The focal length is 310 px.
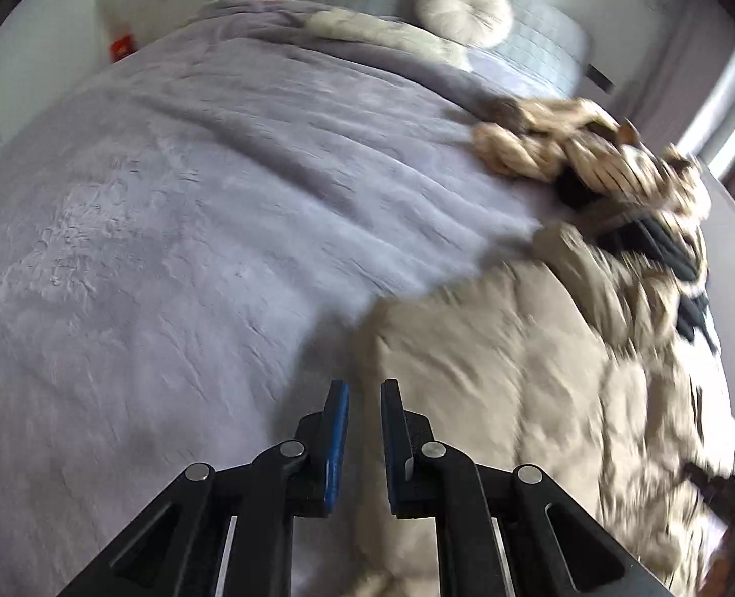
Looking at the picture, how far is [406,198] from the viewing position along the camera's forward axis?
329mm

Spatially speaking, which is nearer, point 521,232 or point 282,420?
point 282,420

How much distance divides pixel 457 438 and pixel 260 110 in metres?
0.470

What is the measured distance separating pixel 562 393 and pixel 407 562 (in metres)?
0.134

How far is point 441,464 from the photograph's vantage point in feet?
0.217

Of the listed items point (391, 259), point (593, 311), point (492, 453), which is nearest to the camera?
point (492, 453)

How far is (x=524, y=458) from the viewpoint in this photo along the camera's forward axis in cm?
14.1

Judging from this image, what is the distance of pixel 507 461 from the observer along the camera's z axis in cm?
14.0

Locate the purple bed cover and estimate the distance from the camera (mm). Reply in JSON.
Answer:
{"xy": [187, 192], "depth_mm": 268}

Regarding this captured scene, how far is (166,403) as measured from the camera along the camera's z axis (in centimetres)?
16.7

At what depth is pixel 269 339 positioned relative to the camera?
0.695ft

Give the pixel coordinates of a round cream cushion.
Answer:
(464,11)

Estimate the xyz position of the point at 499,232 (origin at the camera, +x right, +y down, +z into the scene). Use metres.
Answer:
(0.155, -0.078, 0.337)

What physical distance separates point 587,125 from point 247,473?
2.480 feet

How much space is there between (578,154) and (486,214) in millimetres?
196

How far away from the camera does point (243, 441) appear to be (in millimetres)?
171

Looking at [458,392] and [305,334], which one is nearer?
[458,392]

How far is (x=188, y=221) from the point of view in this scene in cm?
24.8

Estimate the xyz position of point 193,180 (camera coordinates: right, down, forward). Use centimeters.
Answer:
(-18.6, -12.8, 27.9)

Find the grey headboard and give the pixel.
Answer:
[539, 20]
